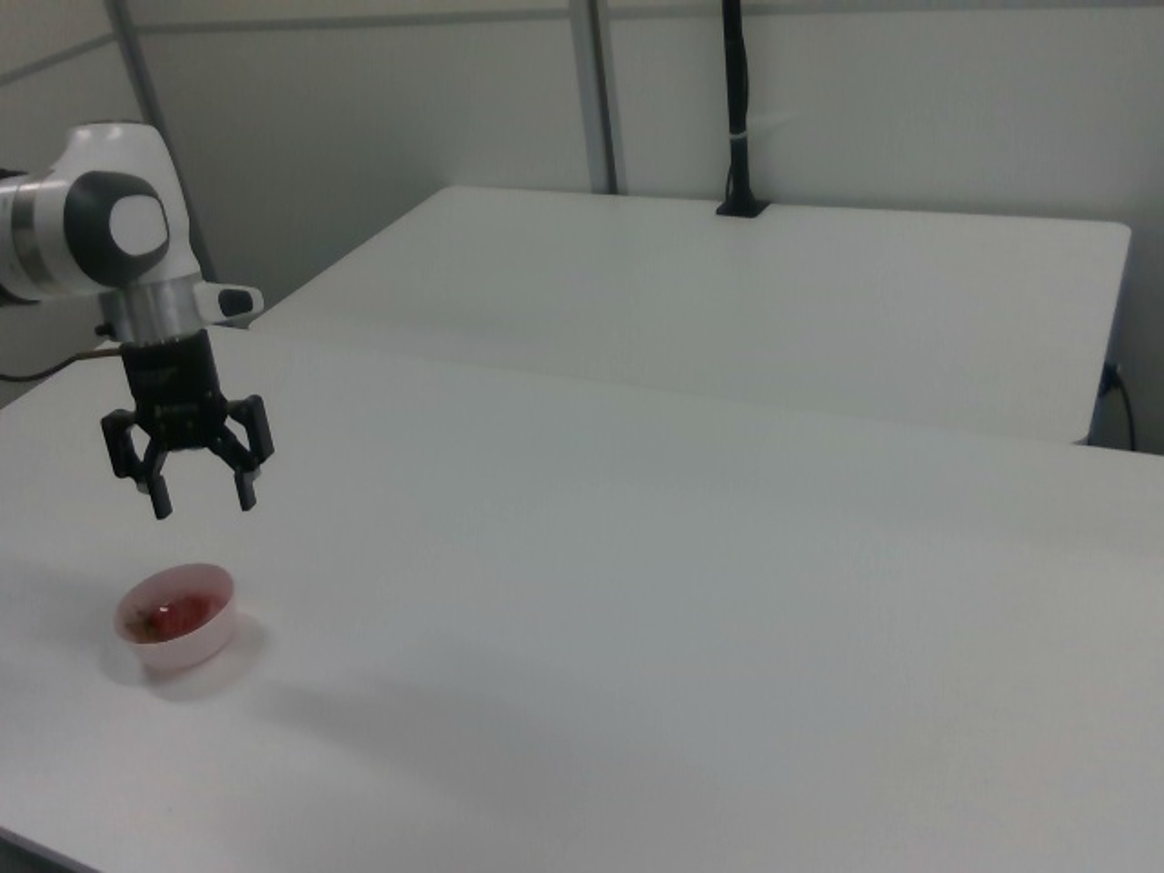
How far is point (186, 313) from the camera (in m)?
0.950
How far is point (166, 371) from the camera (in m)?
0.955
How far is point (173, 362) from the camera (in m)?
0.956
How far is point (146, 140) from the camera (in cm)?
90.9
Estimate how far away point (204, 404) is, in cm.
99.0
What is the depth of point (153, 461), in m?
1.004
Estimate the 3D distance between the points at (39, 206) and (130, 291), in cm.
11.8
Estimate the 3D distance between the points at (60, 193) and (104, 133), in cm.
9.0
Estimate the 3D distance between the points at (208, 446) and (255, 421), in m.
0.049
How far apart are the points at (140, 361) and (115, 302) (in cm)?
5.4
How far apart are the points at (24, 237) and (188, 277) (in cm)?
14.8
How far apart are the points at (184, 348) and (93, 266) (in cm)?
13.8
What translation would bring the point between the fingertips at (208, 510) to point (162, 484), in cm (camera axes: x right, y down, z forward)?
-4.2, -2.4, -0.2
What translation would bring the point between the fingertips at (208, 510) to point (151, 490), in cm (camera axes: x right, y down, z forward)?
-4.7, -2.0, -1.6
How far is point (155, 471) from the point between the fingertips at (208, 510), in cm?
5.9
